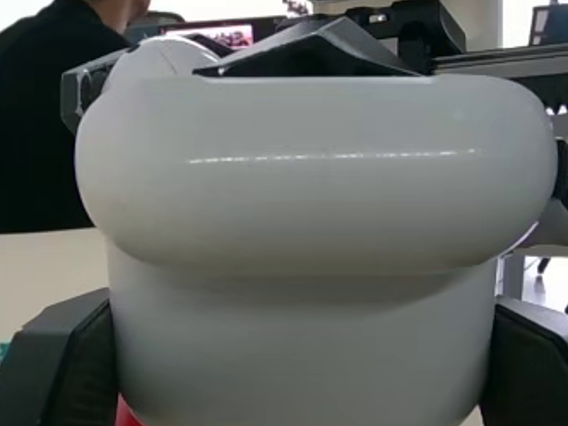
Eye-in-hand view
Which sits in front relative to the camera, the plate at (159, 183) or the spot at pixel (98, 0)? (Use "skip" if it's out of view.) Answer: skip
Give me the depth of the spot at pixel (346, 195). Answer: 71 mm
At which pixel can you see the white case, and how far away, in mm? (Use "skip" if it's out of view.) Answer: (315, 259), 74 mm
